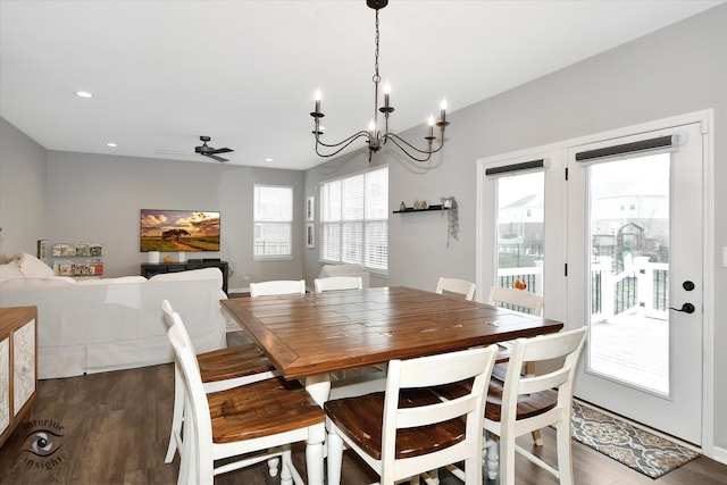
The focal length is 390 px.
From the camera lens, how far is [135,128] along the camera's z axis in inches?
208

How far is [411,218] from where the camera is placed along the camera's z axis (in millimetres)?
5109

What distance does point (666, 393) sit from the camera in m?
2.59

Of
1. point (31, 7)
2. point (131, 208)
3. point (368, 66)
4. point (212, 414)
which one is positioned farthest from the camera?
point (131, 208)

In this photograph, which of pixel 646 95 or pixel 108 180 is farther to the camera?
pixel 108 180

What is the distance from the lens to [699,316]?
244cm

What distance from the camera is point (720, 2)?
231 cm

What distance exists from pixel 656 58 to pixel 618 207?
3.32ft

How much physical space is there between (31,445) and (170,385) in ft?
3.35

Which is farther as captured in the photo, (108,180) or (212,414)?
(108,180)

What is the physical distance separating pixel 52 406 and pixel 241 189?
5700mm

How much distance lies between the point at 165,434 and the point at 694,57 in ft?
13.5

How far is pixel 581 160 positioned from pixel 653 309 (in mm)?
1191

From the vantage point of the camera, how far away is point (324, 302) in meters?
2.50

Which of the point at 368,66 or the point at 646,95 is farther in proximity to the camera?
the point at 368,66

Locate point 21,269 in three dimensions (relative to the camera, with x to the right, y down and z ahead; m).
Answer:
(-3.78, 0.30, 4.36)

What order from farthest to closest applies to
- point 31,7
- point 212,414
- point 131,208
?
point 131,208 → point 31,7 → point 212,414

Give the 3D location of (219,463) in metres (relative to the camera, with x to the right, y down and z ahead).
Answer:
(-0.82, 1.26, 2.24)

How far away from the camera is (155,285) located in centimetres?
380

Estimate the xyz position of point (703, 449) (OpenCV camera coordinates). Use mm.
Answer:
(2052, 1247, 2377)

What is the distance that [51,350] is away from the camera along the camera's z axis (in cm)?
348

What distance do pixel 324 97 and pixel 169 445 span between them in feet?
10.6

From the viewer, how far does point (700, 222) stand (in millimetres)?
2428
